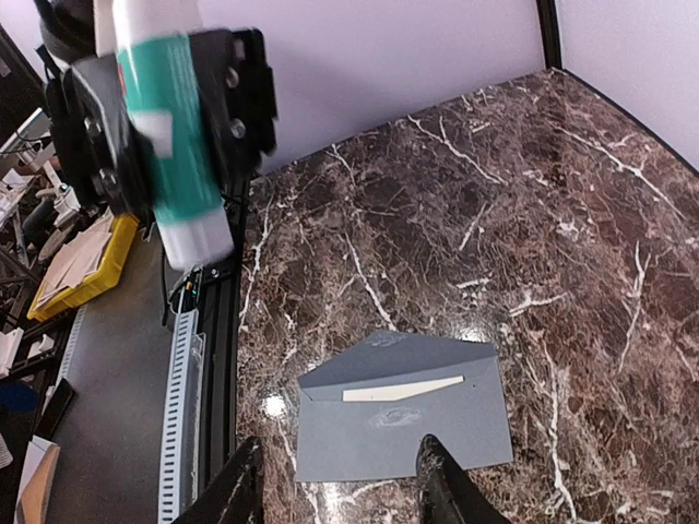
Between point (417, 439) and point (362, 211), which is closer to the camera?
point (417, 439)

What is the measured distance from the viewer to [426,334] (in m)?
0.399

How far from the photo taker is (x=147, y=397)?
0.493 meters

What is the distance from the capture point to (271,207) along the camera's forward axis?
670 mm

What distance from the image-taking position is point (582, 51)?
1.803 ft

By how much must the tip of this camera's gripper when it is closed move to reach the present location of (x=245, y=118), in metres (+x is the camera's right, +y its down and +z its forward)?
(-0.037, -0.108, 0.043)

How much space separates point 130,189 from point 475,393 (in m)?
0.349

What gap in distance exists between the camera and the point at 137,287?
0.685m

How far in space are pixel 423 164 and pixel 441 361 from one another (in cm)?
33.8

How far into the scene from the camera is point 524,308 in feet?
1.211

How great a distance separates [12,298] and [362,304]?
347.9cm

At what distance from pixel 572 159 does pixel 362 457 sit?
0.488 m

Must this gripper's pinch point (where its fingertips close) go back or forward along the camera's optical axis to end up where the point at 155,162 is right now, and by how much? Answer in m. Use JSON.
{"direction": "back", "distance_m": 0.017}

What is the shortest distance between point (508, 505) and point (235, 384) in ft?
1.145

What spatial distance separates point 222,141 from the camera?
83 millimetres

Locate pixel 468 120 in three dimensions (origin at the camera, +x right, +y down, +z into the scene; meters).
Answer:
(0.231, -0.255, 0.612)

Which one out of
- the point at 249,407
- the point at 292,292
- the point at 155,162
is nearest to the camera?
the point at 155,162

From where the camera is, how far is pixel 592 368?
0.979ft

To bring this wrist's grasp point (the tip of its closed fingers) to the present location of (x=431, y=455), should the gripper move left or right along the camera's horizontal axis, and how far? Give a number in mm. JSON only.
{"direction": "right", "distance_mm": 22}

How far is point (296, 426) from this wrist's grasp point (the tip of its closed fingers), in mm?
326

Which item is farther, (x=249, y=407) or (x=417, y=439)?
(x=249, y=407)

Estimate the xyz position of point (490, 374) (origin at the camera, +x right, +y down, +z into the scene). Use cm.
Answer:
(15.1, 11.2, 34.1)

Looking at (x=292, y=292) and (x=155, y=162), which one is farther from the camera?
(x=292, y=292)

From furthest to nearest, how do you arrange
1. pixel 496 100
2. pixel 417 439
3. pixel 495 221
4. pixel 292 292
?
pixel 496 100
pixel 292 292
pixel 495 221
pixel 417 439

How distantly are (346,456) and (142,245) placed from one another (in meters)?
0.682

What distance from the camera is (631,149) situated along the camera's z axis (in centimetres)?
42.9

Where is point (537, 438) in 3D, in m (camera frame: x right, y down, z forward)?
(0.182, 0.161, 0.284)
